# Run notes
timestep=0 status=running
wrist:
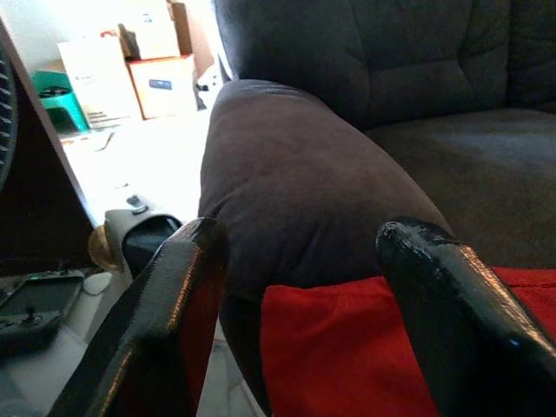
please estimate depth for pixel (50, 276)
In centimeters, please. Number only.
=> 56.3
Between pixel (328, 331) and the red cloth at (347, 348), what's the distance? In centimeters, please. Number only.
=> 2.1
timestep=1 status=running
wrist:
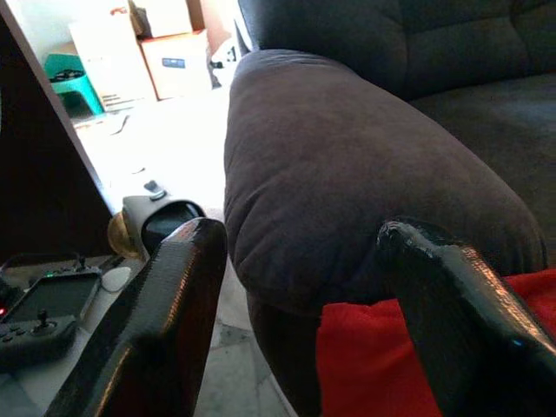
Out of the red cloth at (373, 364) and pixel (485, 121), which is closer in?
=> red cloth at (373, 364)
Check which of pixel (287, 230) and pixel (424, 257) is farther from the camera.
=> pixel (287, 230)
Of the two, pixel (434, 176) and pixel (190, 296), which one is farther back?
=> pixel (434, 176)
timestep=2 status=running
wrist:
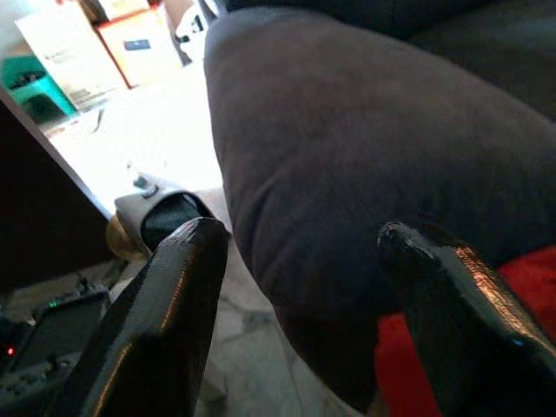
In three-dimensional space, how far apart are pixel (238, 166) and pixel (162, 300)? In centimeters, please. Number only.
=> 20.4
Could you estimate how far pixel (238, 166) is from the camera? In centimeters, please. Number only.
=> 26.0
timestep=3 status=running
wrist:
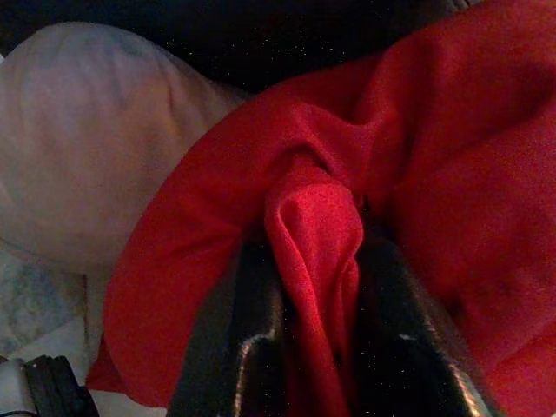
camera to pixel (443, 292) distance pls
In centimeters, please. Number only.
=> 7.4
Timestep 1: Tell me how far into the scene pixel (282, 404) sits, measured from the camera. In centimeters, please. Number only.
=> 70.5
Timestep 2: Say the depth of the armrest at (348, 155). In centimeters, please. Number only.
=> 20.9
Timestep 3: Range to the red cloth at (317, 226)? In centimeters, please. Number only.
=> 6.5
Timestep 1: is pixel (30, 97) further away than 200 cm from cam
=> no
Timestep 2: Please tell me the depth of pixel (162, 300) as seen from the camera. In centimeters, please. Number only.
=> 6.2
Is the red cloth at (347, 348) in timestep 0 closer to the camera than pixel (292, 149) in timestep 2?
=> no
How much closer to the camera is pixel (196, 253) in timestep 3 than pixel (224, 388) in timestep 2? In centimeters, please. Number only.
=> 64.4
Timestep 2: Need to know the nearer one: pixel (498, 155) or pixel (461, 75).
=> pixel (498, 155)
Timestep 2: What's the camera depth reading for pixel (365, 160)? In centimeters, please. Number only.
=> 20.4
